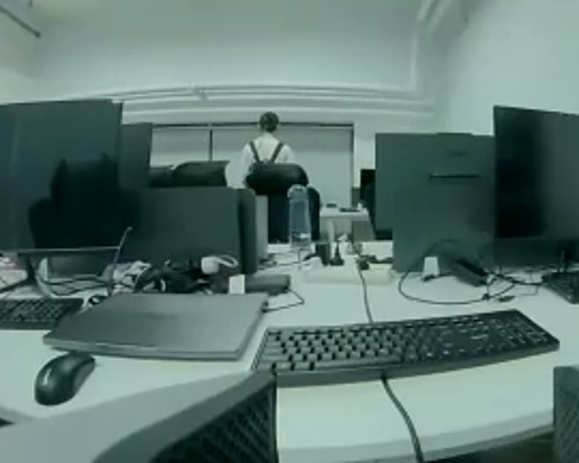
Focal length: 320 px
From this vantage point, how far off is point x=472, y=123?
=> That's 236.3 centimetres.
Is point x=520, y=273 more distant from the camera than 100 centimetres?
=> No
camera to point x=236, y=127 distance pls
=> I'd estimate 382.7 centimetres.
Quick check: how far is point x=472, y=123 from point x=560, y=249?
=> About 207.4 centimetres.
